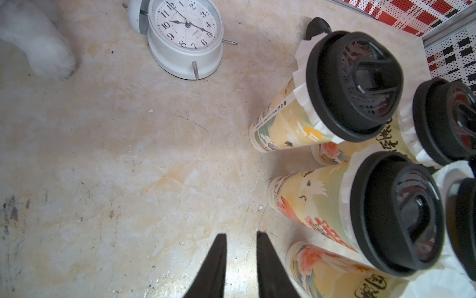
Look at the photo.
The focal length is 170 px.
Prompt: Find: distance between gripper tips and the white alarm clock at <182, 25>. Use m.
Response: 0.273 m

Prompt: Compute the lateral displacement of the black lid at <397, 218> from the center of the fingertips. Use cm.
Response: right by 10.1 cm

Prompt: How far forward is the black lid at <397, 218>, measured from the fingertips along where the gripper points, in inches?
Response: 0.5 in

